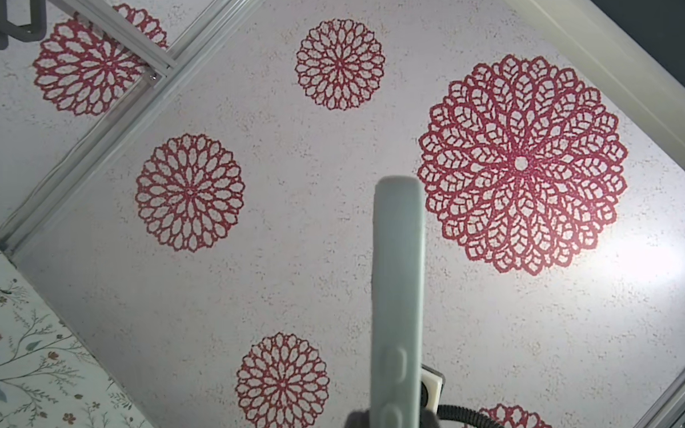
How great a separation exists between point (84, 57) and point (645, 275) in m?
1.003

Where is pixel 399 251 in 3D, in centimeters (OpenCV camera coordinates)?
(1.2, 0.7, 7.8)

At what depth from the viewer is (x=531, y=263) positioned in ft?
2.168

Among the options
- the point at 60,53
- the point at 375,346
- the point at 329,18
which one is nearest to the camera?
the point at 375,346

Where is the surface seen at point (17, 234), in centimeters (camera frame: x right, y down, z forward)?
(-58.4, 3.5, 78.8)

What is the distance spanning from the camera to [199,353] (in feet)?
2.455

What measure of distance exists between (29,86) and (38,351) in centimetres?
37.1

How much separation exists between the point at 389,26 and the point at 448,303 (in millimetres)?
500

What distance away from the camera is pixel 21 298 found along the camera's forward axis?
2.263 ft

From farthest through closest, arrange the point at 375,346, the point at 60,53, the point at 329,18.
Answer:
1. the point at 329,18
2. the point at 60,53
3. the point at 375,346

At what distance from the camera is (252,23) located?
0.769 metres

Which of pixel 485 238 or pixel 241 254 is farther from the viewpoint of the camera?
pixel 241 254

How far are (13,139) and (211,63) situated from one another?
32.5 centimetres

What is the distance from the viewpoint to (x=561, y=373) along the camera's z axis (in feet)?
2.107

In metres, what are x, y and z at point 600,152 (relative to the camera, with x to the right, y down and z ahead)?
(0.476, -0.106, 0.652)

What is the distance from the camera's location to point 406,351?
77 millimetres

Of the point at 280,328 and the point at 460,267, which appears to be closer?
the point at 460,267

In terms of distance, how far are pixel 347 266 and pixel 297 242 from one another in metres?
0.101

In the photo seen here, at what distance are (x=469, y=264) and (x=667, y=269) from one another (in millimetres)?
356

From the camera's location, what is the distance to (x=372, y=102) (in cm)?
72.4

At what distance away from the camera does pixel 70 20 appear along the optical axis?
602 millimetres

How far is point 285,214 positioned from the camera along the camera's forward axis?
739mm

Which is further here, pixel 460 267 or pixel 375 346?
pixel 460 267
